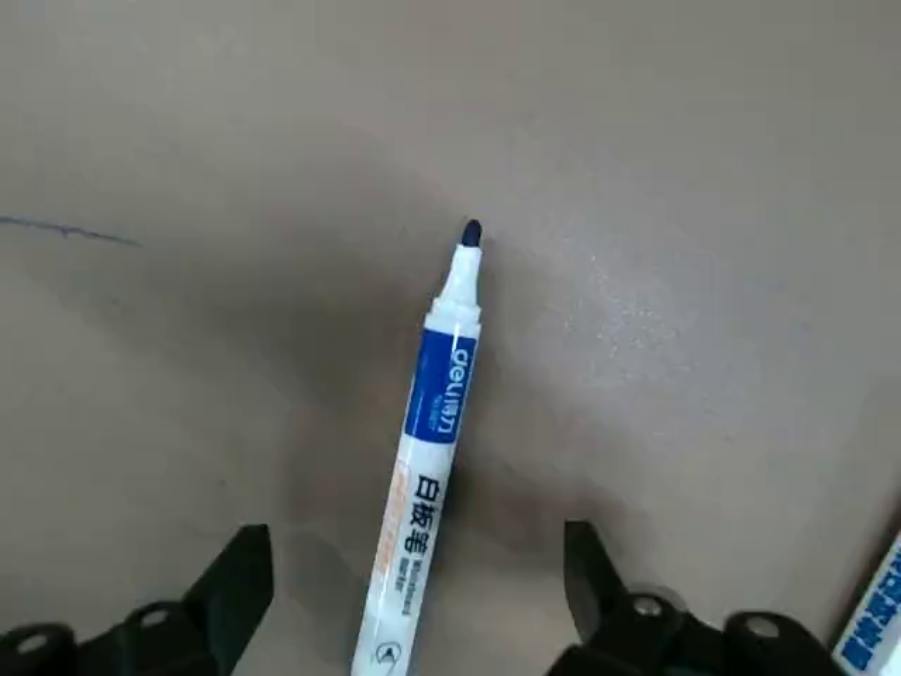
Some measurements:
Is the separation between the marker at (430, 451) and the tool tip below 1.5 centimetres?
no
